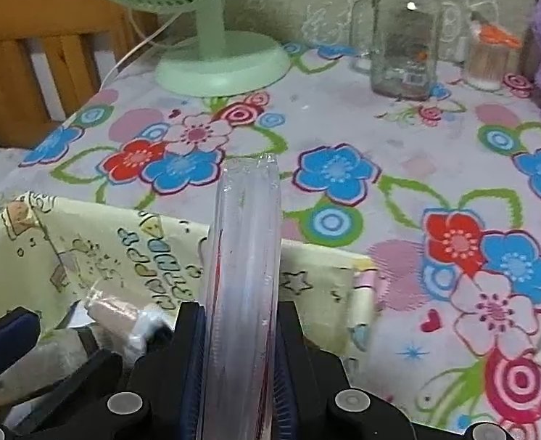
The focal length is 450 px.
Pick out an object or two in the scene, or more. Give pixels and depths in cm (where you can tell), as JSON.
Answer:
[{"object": "small swab pot", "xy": [489, 62], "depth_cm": 47.2}, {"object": "yellow fabric box", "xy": [94, 244], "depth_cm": 22.4}, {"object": "floral table", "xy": [384, 157], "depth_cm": 40.1}, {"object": "glass jar mug", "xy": [406, 41]}, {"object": "flat clear plastic packet", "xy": [243, 287]}]

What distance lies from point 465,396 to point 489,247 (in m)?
0.13

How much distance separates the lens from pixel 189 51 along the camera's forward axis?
1.796ft

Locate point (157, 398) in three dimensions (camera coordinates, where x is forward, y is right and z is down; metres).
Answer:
(0.080, -0.021, 0.035)

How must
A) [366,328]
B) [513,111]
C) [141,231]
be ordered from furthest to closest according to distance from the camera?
1. [513,111]
2. [141,231]
3. [366,328]

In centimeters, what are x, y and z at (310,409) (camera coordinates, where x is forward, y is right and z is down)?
(7.9, 0.8, 3.6)

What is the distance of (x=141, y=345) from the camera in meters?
0.22

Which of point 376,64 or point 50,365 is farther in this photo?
point 376,64

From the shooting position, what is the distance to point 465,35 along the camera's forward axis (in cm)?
53.1

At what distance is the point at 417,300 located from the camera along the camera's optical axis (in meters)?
0.28

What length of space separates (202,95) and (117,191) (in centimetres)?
17.7

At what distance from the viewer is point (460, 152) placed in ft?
1.32

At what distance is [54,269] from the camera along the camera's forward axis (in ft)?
0.81

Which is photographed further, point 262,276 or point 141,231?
point 141,231

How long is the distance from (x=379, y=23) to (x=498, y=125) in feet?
0.56

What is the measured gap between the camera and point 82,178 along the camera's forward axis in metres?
0.40

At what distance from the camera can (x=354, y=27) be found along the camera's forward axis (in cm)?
57.4

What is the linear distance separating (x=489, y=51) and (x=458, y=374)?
1.277 feet
